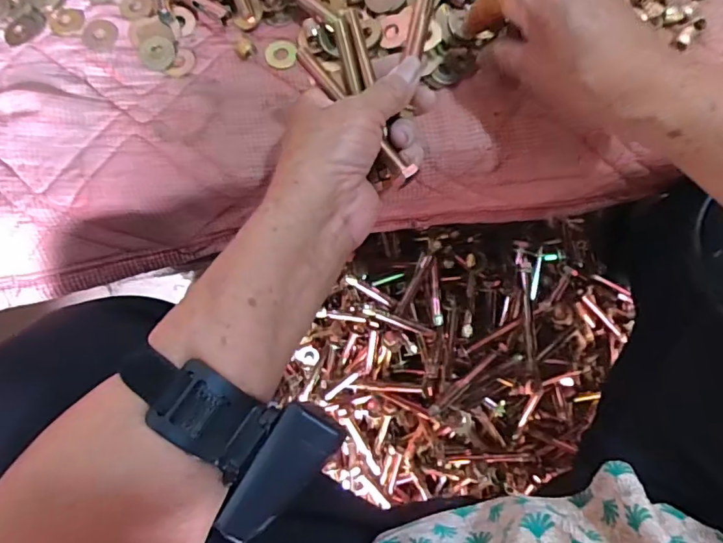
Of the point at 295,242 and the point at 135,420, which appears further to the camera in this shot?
the point at 295,242

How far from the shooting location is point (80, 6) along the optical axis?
0.377 m

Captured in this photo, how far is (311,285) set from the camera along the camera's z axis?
0.270 meters

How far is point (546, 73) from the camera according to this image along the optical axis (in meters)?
0.301

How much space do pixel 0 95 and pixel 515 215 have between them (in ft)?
1.363

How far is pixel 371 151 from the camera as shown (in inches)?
10.96

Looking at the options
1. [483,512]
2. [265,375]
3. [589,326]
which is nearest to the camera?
[265,375]

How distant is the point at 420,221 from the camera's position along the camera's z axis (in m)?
0.443

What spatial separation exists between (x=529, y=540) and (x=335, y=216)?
0.216 metres

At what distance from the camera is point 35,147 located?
344mm

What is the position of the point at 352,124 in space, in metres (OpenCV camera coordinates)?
(-0.005, -0.078, 0.266)

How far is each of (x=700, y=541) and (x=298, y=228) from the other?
0.313 meters

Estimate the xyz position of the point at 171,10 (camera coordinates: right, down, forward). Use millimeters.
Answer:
(-140, -192, 368)

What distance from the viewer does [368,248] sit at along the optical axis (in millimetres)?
632

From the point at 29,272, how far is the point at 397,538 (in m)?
0.326

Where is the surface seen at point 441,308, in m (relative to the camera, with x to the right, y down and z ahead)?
(0.086, 0.039, 0.538)

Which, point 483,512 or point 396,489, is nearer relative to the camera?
point 483,512

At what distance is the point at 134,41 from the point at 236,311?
251 mm

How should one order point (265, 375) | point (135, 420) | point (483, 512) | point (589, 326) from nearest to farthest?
point (135, 420) → point (265, 375) → point (483, 512) → point (589, 326)

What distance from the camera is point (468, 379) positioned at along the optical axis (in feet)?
1.772

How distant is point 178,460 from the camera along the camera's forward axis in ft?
0.747

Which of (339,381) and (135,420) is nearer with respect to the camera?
(135,420)

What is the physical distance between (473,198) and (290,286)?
20.2cm
